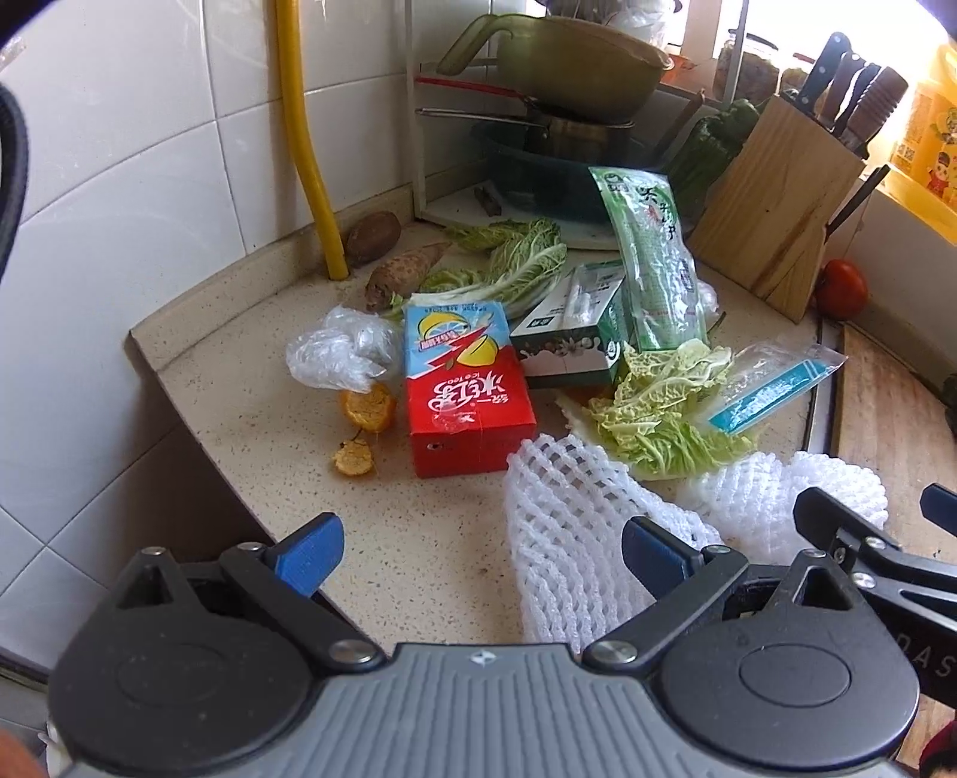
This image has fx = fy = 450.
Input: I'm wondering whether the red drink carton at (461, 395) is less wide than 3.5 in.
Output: Yes
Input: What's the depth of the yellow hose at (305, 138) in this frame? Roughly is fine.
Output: 0.29 m, roughly.
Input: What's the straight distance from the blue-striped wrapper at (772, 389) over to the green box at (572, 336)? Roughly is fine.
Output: Roughly 0.14 m.
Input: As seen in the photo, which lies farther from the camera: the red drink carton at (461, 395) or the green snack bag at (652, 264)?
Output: It would be the green snack bag.
